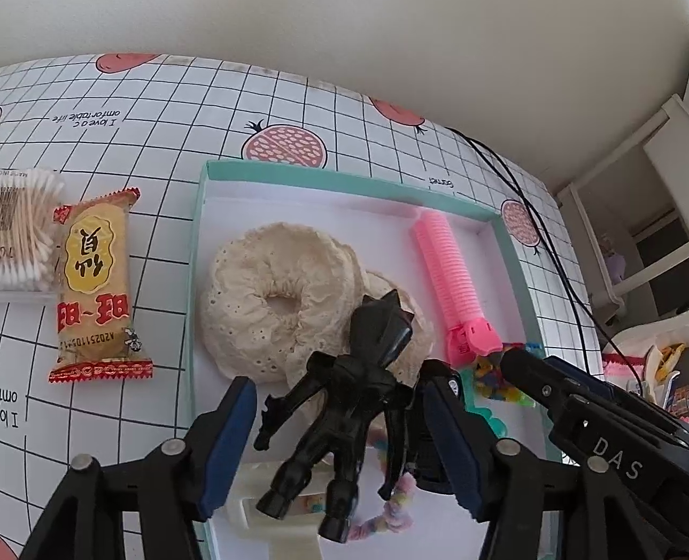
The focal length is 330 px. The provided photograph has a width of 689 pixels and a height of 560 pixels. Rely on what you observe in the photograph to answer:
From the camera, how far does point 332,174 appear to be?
0.19 m

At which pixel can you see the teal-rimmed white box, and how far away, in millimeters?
(194, 263), 142 millimeters

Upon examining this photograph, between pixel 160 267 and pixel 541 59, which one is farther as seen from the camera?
pixel 541 59

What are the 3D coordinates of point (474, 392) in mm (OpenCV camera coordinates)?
(84, 71, 191)

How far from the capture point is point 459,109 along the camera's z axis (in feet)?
1.22

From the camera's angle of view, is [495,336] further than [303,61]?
No

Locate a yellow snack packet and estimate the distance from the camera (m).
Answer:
(95, 285), 0.119 m

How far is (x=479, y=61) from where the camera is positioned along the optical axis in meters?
0.31

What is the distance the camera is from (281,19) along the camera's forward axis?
266 millimetres

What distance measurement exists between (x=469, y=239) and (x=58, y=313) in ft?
0.93

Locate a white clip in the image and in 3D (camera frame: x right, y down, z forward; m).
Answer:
[280,536], at (-0.026, 0.105, 0.103)

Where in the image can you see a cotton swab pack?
(7, 237)

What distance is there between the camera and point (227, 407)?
0.09m

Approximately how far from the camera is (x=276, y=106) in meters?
0.25

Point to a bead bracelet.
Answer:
(393,515)

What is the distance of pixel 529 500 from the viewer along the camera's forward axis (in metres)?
0.05

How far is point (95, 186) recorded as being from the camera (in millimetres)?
160

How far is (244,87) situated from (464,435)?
0.975ft

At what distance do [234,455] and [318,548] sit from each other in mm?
65

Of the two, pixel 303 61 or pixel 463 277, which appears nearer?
pixel 463 277

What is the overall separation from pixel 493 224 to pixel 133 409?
283 millimetres

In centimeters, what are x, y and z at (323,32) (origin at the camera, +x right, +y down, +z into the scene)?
(-2.1, -27.2, 28.5)
